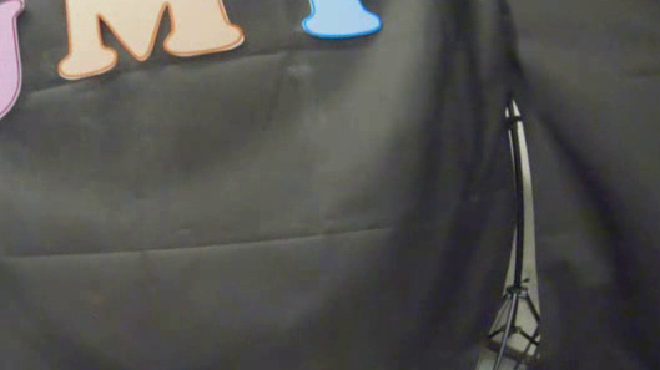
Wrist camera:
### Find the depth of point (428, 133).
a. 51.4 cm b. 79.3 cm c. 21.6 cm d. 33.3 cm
b

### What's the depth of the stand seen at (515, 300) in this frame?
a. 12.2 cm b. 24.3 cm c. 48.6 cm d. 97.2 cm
d

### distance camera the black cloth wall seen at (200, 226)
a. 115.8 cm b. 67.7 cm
b

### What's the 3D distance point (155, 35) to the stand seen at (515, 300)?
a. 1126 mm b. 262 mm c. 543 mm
a

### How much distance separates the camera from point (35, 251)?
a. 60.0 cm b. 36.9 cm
a

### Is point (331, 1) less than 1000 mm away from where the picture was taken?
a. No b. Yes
b

